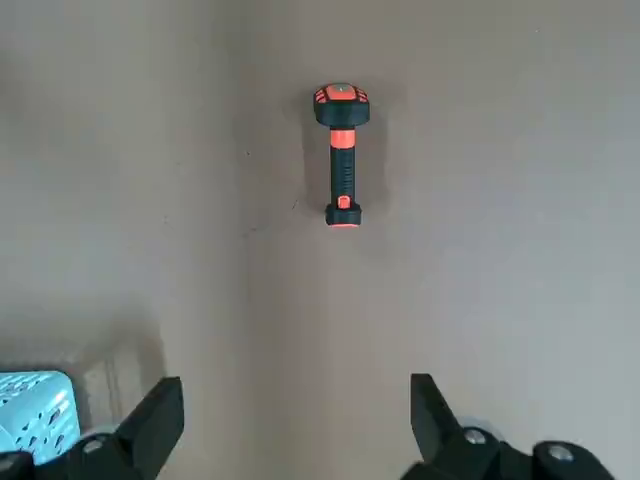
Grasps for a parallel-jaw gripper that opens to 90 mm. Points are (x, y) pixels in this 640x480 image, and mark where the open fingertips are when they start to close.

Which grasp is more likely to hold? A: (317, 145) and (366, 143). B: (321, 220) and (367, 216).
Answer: A

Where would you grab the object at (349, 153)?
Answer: [[322, 157], [361, 155]]

